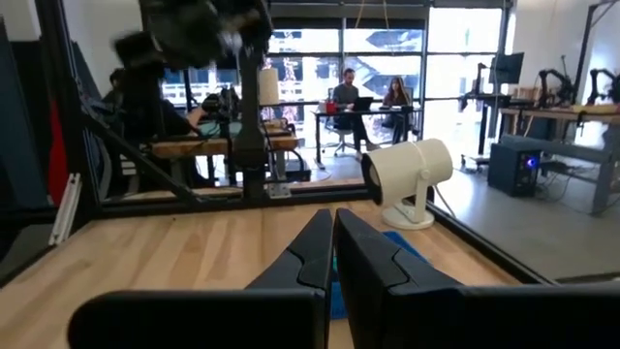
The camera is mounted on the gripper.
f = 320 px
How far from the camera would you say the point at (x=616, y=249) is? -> 204 centimetres.
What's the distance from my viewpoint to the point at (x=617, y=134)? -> 243 centimetres.
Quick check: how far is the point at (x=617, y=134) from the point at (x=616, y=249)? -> 97 centimetres.
